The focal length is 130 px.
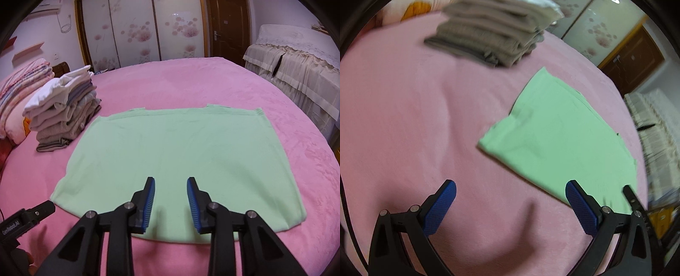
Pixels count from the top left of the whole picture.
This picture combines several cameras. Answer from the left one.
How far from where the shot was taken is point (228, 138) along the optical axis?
9.40 inches

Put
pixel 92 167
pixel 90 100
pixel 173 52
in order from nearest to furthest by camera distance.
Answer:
pixel 92 167 < pixel 90 100 < pixel 173 52

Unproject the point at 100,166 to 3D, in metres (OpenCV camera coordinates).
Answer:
(-0.137, 0.038, 0.226)

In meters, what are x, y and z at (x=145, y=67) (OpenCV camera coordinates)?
(-0.216, -0.686, 0.963)

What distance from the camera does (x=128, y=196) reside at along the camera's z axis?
17.9 centimetres

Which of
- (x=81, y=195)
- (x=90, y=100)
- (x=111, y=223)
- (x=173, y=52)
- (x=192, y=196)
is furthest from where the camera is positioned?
(x=173, y=52)

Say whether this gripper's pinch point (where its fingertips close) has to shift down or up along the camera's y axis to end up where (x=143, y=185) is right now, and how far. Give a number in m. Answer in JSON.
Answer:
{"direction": "down", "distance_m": 0.023}

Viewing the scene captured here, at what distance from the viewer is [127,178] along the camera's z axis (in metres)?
0.202

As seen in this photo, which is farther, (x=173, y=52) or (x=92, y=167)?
(x=173, y=52)

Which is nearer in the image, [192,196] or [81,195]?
[192,196]

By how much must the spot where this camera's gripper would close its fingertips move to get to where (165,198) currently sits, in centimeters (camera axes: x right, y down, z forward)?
(-0.8, 3.7, 4.4)

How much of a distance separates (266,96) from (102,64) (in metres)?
2.456

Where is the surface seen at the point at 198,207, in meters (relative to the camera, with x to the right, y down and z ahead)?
(0.018, 0.038, 0.074)

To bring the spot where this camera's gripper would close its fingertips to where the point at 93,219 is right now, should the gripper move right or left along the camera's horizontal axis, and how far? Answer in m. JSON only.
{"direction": "left", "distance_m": 0.045}

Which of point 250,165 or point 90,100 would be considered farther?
point 90,100

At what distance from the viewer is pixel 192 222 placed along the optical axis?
0.145 meters

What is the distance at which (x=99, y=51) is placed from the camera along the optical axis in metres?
1.558

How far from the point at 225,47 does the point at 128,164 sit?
285.0 centimetres

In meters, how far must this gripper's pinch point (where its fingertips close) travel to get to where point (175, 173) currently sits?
0.074

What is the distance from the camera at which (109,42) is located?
1.458 m

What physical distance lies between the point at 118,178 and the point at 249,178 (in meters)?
0.215

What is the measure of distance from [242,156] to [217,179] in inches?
2.68

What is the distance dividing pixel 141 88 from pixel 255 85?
0.512m

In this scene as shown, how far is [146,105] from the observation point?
0.384 metres

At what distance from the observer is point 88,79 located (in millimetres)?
337

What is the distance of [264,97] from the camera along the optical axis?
35.6cm

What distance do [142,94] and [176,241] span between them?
18.58 inches
